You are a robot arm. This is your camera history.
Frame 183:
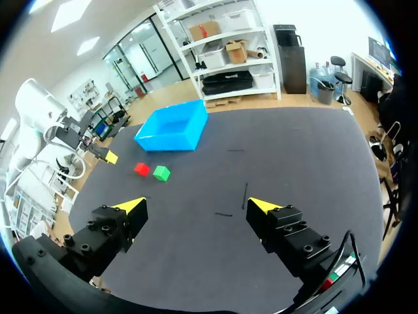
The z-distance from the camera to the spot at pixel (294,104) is 136 cm.
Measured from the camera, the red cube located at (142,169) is 40 cm away.
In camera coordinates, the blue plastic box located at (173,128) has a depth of 53 cm.
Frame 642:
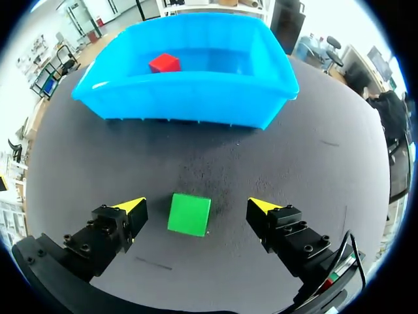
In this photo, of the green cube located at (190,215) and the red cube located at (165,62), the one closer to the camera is the green cube.
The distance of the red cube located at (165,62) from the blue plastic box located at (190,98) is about 9 cm.
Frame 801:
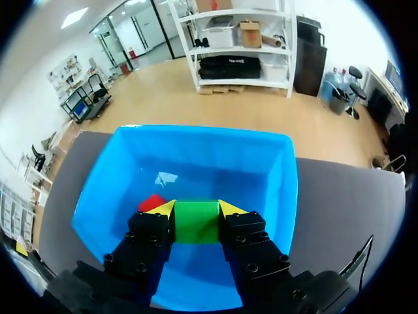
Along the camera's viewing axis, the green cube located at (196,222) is 9 cm out.
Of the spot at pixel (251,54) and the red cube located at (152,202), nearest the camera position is the red cube located at (152,202).
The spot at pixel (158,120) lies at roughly 146 cm from the camera.
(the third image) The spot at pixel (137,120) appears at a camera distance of 156 cm.
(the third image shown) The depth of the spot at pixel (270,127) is 108 cm.
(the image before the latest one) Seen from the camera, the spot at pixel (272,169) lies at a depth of 13 cm.
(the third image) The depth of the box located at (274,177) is 13 cm.
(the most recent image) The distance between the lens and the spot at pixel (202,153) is 17 cm.
